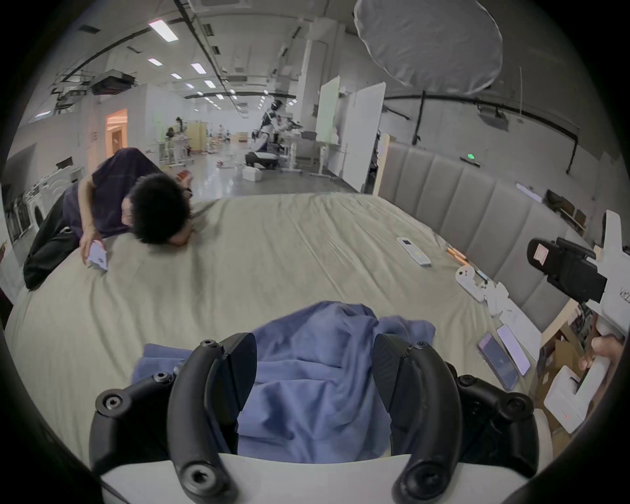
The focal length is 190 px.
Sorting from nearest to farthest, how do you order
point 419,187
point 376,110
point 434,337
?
point 434,337 < point 419,187 < point 376,110

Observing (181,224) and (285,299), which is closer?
(285,299)

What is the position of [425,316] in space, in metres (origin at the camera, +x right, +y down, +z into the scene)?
(0.246, 0.142, 0.357)

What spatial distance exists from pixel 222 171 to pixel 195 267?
392.5 cm

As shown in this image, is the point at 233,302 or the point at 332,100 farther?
the point at 332,100

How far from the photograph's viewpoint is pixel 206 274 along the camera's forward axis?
367 mm

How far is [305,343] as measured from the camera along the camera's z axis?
27.1 cm

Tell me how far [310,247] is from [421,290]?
32.3 cm

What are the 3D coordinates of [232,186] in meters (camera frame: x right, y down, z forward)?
(-1.279, -1.035, 2.603)

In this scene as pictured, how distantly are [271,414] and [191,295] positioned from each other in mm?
266

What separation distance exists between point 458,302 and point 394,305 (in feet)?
0.708

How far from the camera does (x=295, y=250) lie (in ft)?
1.633

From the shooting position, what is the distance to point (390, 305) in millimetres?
376

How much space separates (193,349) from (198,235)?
368mm

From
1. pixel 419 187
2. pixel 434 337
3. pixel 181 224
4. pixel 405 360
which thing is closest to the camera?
pixel 405 360

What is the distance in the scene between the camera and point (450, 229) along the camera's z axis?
66.2cm

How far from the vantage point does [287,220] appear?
2.078 feet

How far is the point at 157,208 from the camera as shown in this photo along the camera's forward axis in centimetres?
37.9

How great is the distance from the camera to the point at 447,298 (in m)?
0.410

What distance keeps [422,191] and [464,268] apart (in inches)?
17.51

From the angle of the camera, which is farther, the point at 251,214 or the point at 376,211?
the point at 376,211

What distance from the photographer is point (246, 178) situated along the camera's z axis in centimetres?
283.6

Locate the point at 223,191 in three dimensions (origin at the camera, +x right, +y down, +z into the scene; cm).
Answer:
(-132.2, -89.5, 240.8)
